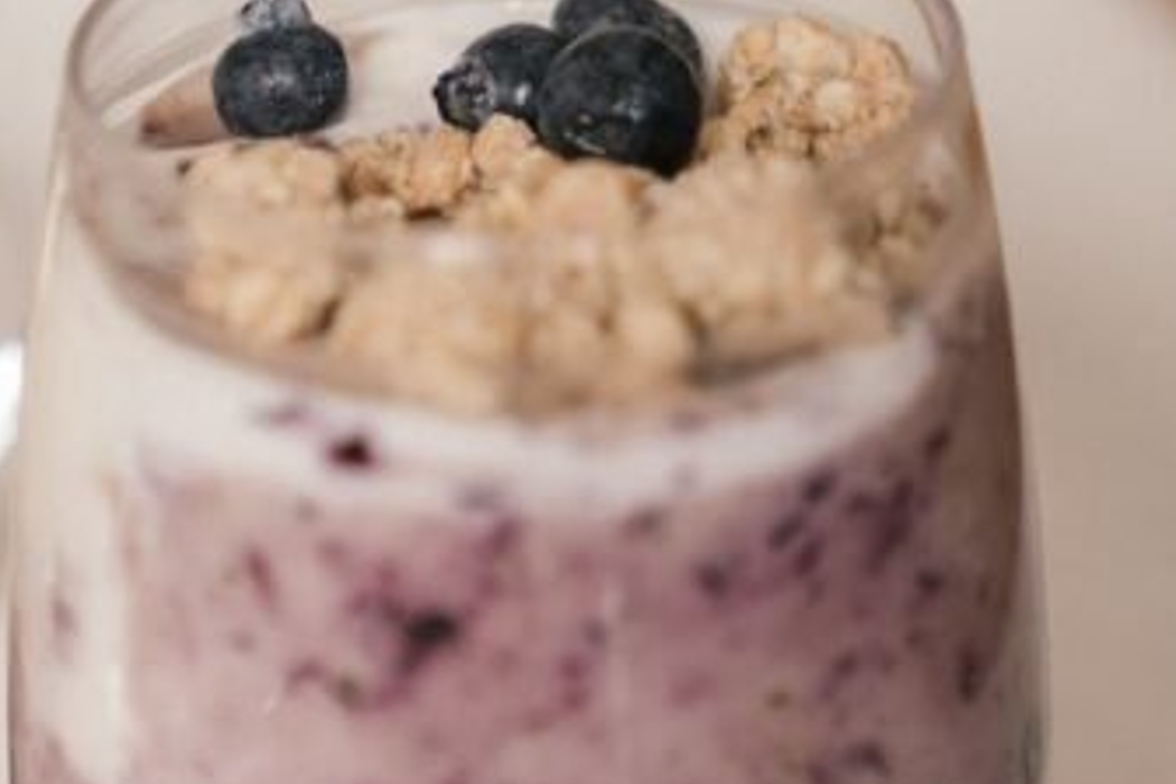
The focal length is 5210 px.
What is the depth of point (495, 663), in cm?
36.7
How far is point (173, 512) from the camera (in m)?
0.375
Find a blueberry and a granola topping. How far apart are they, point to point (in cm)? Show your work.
Blueberry: at (621, 103), depth: about 38.5 cm
Granola topping: at (572, 243), depth: about 36.4 cm
Difference across the image: about 1.1 cm
Depth difference = 38.5 - 36.4 = 2.1 cm
Total distance = sqrt(difference across the image^2 + depth difference^2) = sqrt(1.1^2 + 2.1^2) = 2.4 cm
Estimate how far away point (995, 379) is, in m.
0.387
